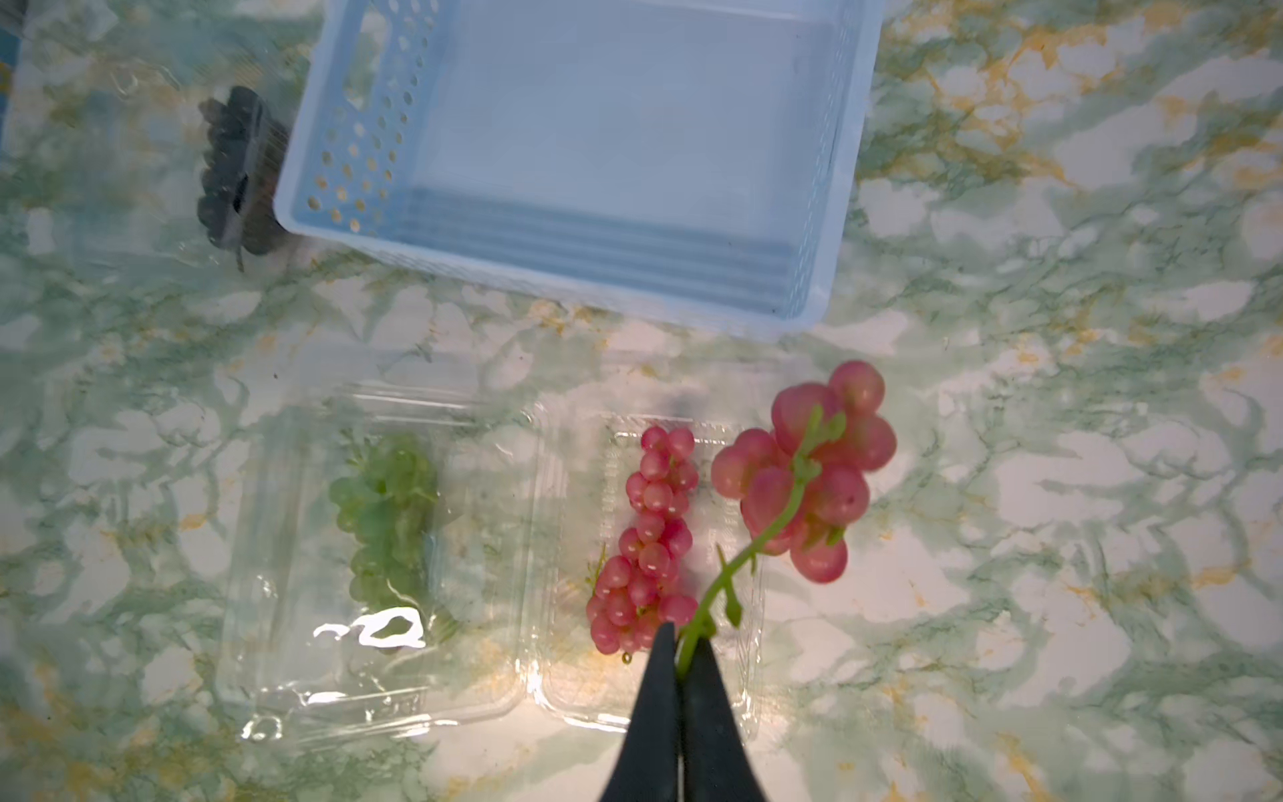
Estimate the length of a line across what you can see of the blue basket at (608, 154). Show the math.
True span: about 35.0 cm
Edge pixels: (310, 74), (852, 175)
Span in pixels = sqrt((852 - 310)^2 + (175 - 74)^2) = 551 px
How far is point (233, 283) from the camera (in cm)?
36.9
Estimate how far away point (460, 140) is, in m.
0.364
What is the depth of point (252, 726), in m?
0.326
